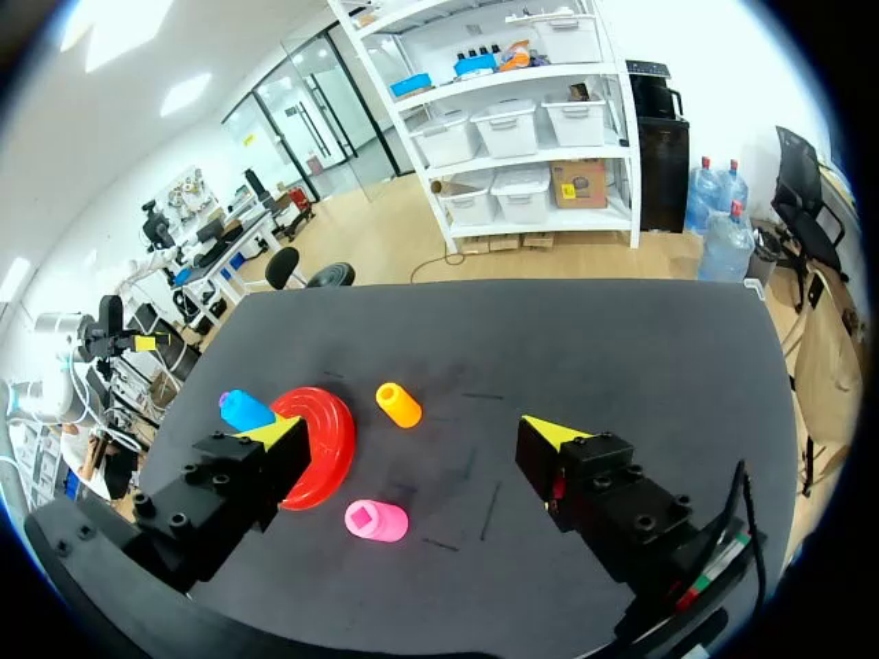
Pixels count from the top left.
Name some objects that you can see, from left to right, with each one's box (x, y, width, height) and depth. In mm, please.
1. blue plastic cylinder: [220, 390, 56, 42]; 249 mm
2. black office chair: [265, 247, 91, 43]; 1375 mm
3. red plate: [271, 387, 85, 124]; 313 mm
4. pink plastic cylinder: [345, 500, 63, 42]; 202 mm
5. yellow plastic cylinder: [376, 382, 46, 46]; 276 mm
6. white storage bin: [411, 110, 67, 57]; 1181 mm
7. white metal shelf: [424, 126, 206, 52]; 1041 mm
8. white storage bin: [440, 170, 59, 57]; 1470 mm
9. white metal shelf: [450, 191, 182, 48]; 1208 mm
10. white storage bin: [470, 99, 68, 59]; 1015 mm
11. white storage bin: [490, 165, 61, 59]; 1273 mm
12. white storage bin: [541, 95, 65, 52]; 905 mm
13. cardboard box: [551, 159, 56, 50]; 1207 mm

